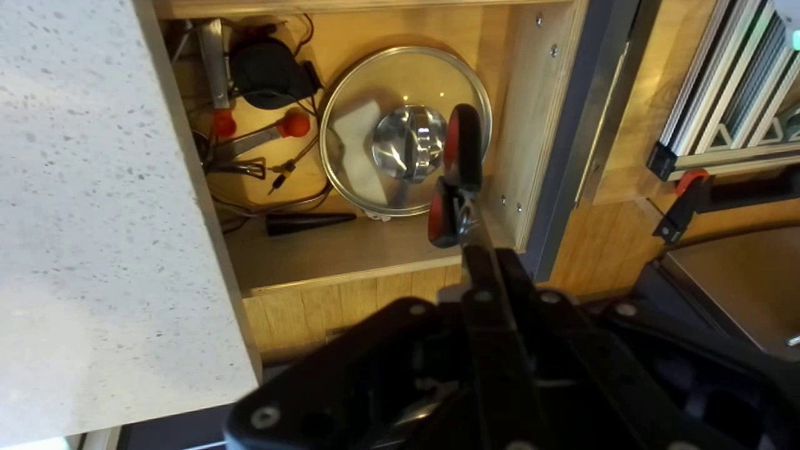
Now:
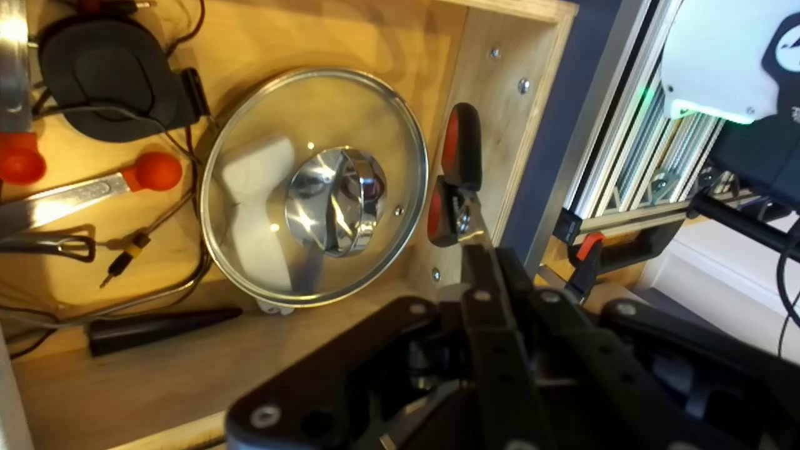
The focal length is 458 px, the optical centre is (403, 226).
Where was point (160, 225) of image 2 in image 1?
[301, 158]
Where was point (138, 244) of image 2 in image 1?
[288, 170]
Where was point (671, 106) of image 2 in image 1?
[793, 37]
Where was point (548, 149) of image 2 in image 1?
[573, 105]
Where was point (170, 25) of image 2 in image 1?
[296, 34]
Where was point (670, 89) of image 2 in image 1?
[788, 19]
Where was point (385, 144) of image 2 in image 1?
[453, 97]
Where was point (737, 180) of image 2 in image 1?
out of view
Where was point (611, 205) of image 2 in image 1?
[718, 142]
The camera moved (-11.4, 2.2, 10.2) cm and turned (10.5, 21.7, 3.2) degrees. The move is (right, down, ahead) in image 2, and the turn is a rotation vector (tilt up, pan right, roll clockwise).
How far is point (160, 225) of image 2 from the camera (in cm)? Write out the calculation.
Same point in image 1: (301, 158)
Lens distortion: small
With the camera's turn undone = (301, 158) rotated by (-10.5, -21.7, -3.2) degrees = (91, 251)
Shift in x = 91 − 160 = -69 px
Pixels from centre = 91 − 403 = -312 px
Depth = (focal length × move right − pixels from centre × move ahead) / shift = (458 × (-11.4) − (-312) × 10.2) / (-69) = (-5221.2 − (-3182.4)) / (-69) = -2038.8 / (-69) = 29.5 cm
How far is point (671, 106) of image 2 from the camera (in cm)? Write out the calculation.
Same point in image 1: (793, 37)
Lens distortion: small
With the camera's turn undone = (793, 37) rotated by (-10.5, -21.7, -3.2) degrees = (541, 143)
Shift in x = 541 − 671 = -130 px
Pixels from centre = 541 − 403 = 138 px
Depth = (focal length × move right − pixels from centre × move ahead) / shift = (458 × (-11.4) − 138 × 10.2) / (-130) = (-5221.2 − 1407.6) / (-130) = -6628.8 / (-130) = 51.0 cm
